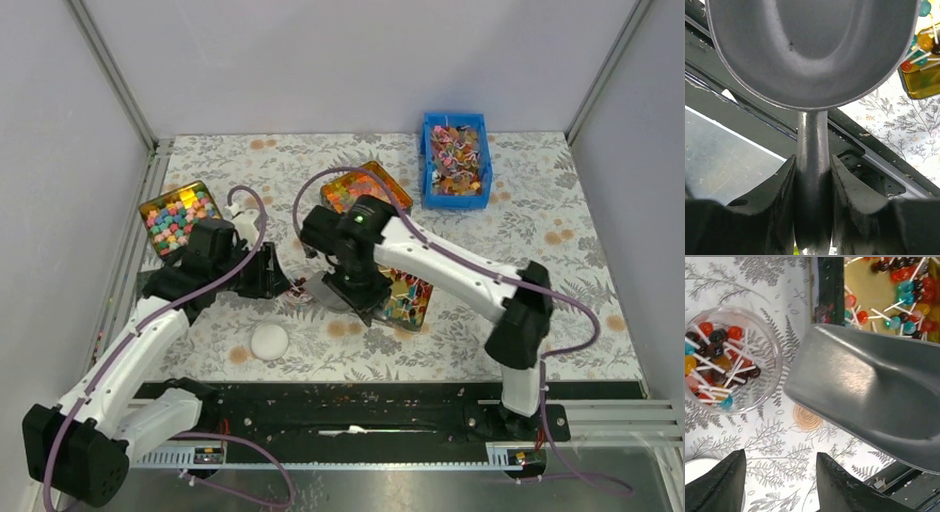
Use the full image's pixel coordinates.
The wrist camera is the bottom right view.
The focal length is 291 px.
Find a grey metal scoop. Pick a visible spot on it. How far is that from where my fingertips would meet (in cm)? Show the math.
Where the fingertips would meet: at (779, 458), depth ≈ 14.9 cm
Grey metal scoop: at (901, 405), depth ≈ 21.4 cm
Forward = object depth - fingertip depth = 21.4 - 14.9 = 6.5 cm
Right of the fingertips ≈ 8.9 cm
Down from the fingertips ≈ -3.1 cm
Total distance = sqrt(forward^2 + right^2 + down^2) = sqrt(6.5^2 + 8.9^2 + (-3.1)^2) = 11.4 cm
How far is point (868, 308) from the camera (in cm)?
33.8
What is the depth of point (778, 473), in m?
0.317
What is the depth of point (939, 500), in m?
0.435
